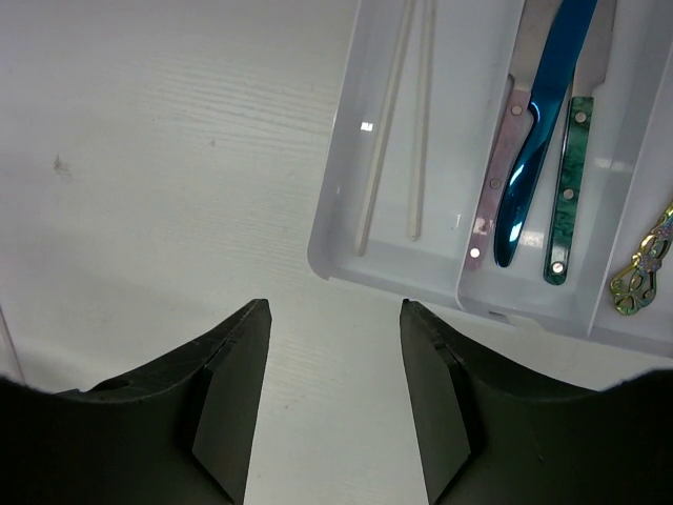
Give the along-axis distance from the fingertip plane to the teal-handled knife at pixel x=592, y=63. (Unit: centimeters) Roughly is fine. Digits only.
16
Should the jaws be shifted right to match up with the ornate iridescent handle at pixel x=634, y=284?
Yes.
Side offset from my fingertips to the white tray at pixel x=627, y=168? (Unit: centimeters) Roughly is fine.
right: 18
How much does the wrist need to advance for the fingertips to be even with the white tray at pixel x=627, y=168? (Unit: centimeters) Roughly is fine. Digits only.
12
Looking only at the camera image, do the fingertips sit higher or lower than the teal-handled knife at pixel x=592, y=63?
Lower.
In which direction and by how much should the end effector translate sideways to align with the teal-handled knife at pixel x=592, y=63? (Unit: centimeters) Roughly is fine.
right: 15
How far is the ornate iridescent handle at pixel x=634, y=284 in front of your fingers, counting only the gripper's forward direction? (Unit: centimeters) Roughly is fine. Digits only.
7
